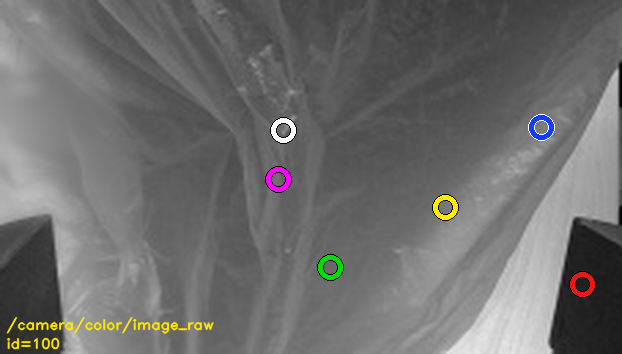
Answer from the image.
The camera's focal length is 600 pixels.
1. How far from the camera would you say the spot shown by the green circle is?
6 inches.
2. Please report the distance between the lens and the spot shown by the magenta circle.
4 inches.
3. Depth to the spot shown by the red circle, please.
4 inches.
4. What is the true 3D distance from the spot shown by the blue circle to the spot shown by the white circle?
3 inches.
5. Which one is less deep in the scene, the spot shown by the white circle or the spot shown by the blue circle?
The spot shown by the white circle.
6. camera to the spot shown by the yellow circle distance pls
6 inches.
